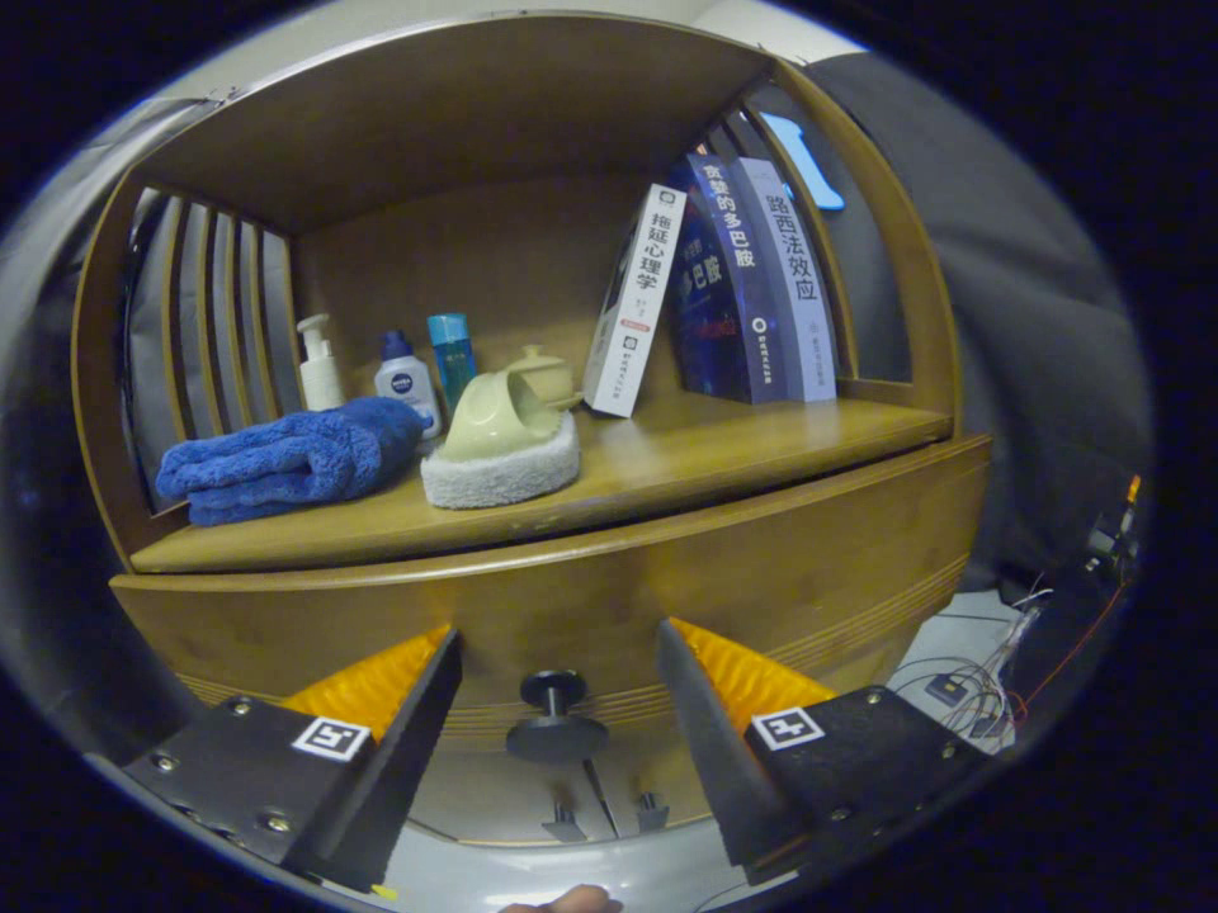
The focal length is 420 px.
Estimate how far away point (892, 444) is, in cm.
16.4
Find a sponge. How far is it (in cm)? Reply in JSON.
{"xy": [494, 479], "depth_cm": 16.5}
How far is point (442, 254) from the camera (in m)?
0.430
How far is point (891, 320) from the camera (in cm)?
56.4
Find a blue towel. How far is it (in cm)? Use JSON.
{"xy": [314, 458], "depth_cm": 19.8}
